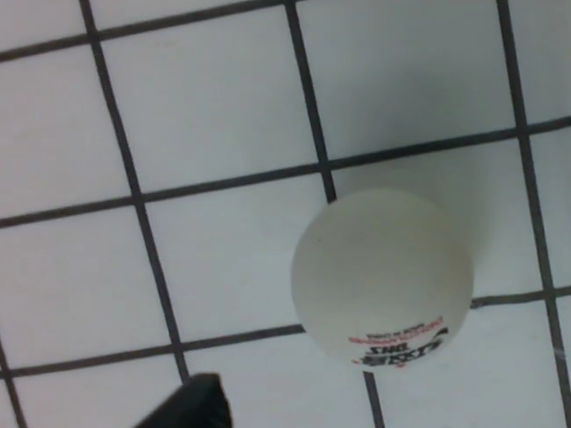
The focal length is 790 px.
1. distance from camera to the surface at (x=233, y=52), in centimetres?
19.2 centimetres
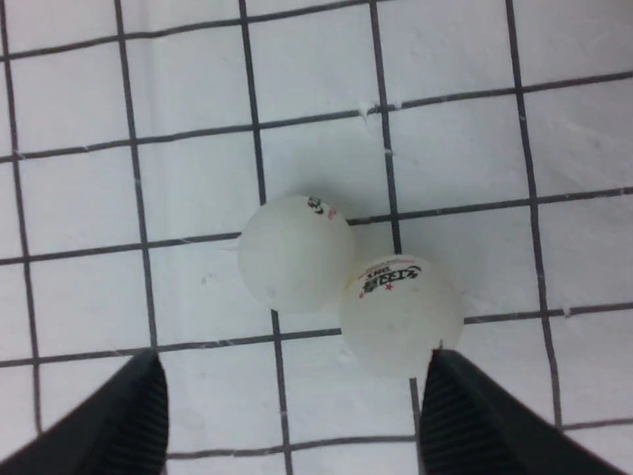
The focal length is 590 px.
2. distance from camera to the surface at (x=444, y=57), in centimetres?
22.1 centimetres
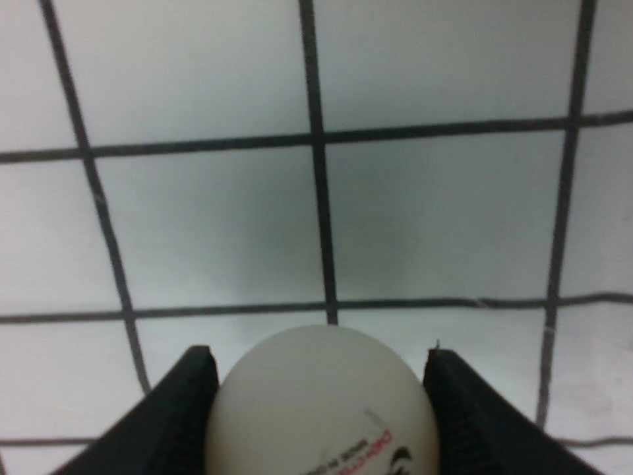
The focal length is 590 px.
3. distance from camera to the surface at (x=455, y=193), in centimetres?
11.7 centimetres
